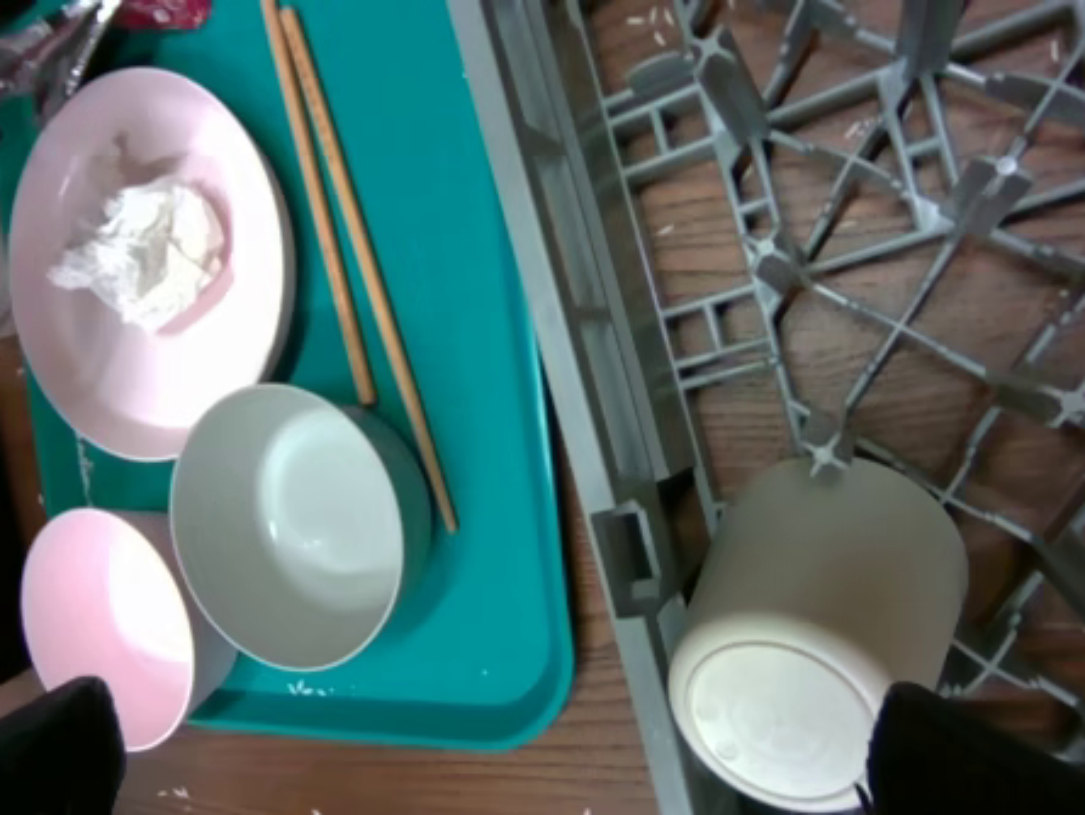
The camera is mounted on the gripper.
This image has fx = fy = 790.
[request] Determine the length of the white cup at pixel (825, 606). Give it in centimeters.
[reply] 10.0 cm
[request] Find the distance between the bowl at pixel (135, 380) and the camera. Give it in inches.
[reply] 16.1 in
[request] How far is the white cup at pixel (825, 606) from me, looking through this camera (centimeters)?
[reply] 18.2 cm
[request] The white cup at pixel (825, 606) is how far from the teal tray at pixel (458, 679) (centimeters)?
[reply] 20.4 cm
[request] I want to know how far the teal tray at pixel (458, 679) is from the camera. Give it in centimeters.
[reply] 35.1 cm
